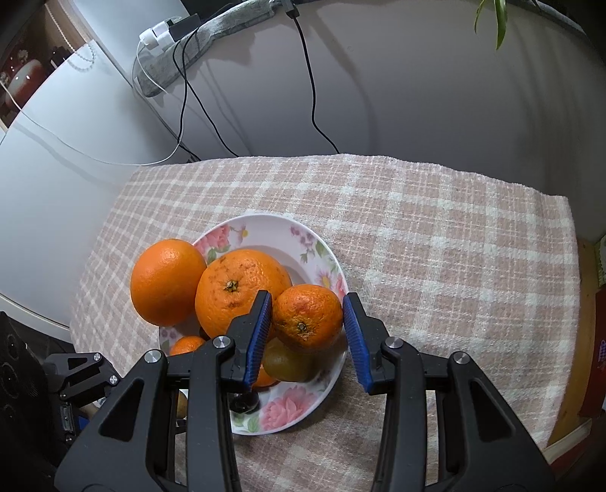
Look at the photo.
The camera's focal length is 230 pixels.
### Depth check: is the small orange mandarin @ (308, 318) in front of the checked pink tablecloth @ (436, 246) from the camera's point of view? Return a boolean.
true

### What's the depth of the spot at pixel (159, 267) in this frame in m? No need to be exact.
0.14

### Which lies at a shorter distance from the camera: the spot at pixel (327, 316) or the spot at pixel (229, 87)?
spot at pixel (327, 316)

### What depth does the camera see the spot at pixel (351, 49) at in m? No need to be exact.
0.23

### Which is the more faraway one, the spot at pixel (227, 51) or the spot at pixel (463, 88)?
spot at pixel (227, 51)

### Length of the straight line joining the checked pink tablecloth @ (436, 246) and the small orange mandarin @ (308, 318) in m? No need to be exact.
0.12

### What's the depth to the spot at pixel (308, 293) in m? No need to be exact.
0.11

